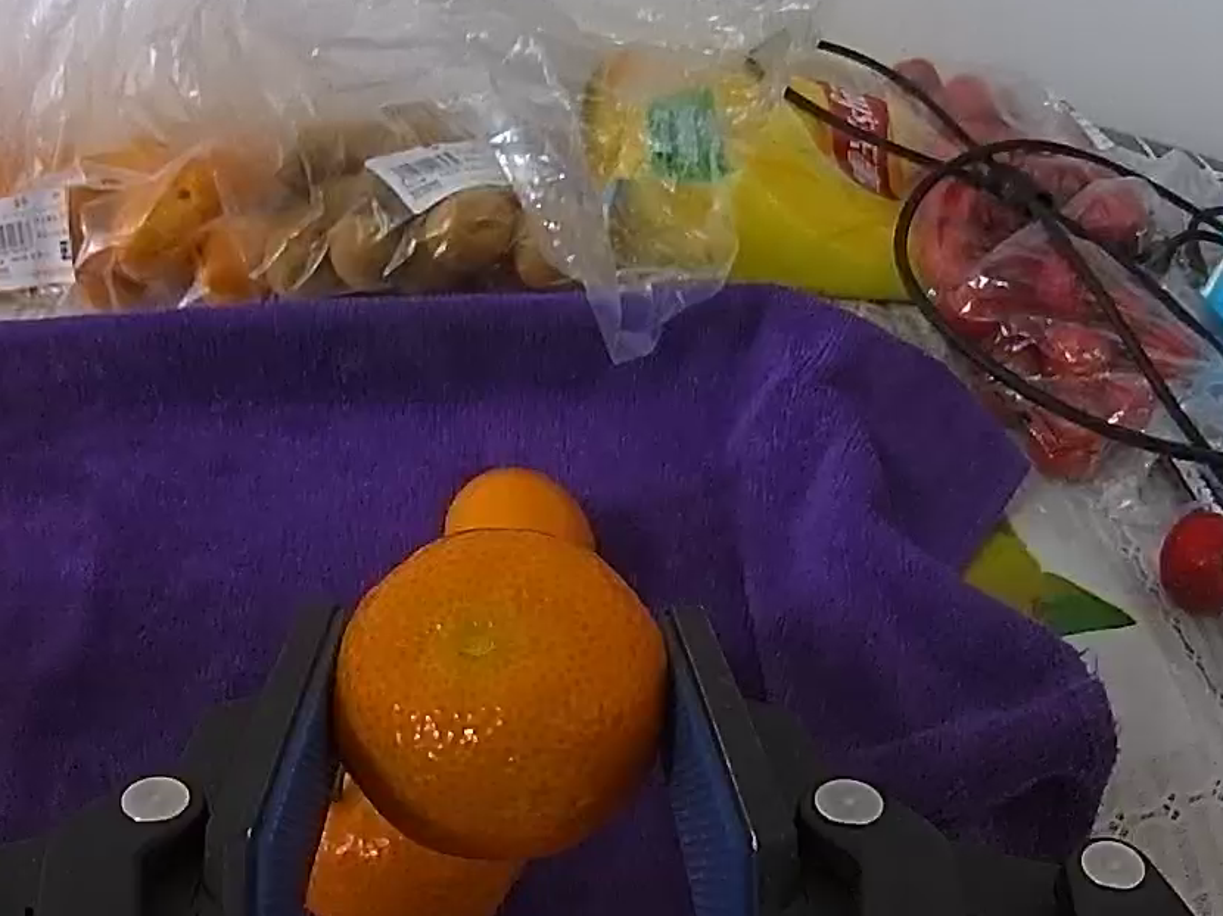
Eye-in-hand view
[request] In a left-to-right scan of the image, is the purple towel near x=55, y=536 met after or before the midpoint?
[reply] before
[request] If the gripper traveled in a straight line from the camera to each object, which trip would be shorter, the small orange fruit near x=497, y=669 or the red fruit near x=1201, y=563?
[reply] the small orange fruit
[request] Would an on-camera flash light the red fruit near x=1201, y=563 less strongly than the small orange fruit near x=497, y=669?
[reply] yes
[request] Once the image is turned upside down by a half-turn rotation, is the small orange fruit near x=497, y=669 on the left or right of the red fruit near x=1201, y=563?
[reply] right
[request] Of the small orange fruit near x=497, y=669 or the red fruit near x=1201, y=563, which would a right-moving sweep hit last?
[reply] the red fruit
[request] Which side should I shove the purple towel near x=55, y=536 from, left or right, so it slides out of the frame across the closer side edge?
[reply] right
